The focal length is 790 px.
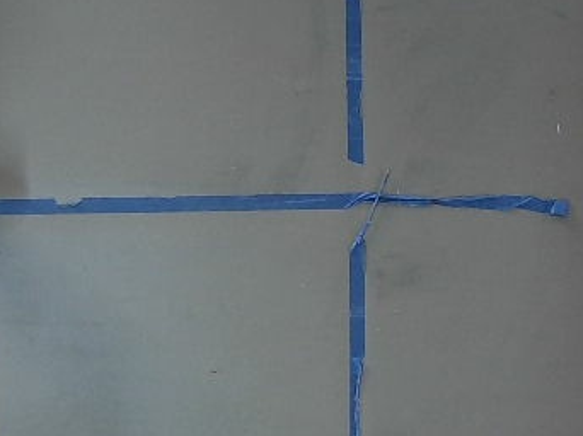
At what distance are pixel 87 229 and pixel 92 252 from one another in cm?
1.5

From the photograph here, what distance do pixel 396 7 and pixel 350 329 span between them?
20.2 cm

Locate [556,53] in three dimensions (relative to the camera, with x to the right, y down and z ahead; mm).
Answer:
(164, -102, 486)

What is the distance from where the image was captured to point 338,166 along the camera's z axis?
493 mm

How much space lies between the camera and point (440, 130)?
491mm

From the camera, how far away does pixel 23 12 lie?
1.596 feet

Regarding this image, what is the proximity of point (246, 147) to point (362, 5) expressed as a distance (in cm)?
11.2

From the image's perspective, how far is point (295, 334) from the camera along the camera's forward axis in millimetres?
502

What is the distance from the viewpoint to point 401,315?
1.641ft

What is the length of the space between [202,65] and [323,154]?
0.092 metres

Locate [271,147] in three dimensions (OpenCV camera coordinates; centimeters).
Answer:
(-1.2, -4.4, 49.2)

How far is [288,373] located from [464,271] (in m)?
0.129

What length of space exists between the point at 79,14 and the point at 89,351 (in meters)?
0.209

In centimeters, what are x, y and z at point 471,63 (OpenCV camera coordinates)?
(11.1, -9.5, 48.7)

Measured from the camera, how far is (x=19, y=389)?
1.660ft

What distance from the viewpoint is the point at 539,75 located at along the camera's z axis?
19.19 inches

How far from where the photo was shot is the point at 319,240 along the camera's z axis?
49.7cm

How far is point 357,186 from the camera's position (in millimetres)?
494
